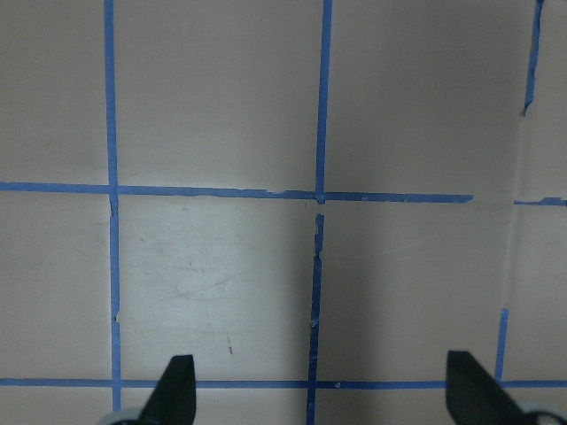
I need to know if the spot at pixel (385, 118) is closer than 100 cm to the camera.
Yep.
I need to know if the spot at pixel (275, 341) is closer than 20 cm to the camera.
Nope.
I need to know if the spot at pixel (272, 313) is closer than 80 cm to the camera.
Yep.
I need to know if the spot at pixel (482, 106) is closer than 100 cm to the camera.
Yep.
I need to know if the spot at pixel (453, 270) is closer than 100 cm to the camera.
Yep.
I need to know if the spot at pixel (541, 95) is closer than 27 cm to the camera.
Nope.
